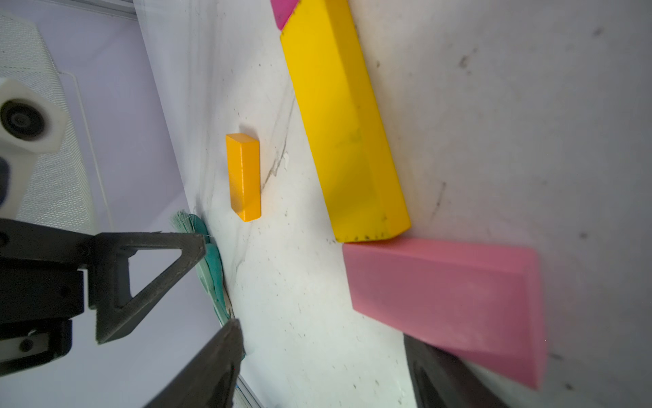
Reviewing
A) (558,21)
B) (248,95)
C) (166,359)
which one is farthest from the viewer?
(166,359)

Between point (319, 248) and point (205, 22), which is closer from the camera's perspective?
point (319, 248)

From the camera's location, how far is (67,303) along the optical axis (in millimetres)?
147

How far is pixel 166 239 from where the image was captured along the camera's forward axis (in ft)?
0.536

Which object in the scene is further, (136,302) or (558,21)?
(136,302)

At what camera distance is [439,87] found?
0.071 metres

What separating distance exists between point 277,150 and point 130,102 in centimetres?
52.0

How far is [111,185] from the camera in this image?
0.443m

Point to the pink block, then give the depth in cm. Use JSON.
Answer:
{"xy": [444, 303], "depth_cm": 7.0}

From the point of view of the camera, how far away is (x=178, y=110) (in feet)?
1.193

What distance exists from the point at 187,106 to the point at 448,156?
1.147ft

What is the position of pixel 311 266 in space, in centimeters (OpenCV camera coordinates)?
(-0.7, 4.1, 15.1)

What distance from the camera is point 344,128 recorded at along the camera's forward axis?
3.36 inches

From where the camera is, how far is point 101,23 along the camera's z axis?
0.473 meters

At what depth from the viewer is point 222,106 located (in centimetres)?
21.3

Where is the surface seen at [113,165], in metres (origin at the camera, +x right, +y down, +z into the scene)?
(-0.409, -0.063, 0.449)

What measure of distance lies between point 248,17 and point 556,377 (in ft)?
0.682

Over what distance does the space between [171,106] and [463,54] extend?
464 mm
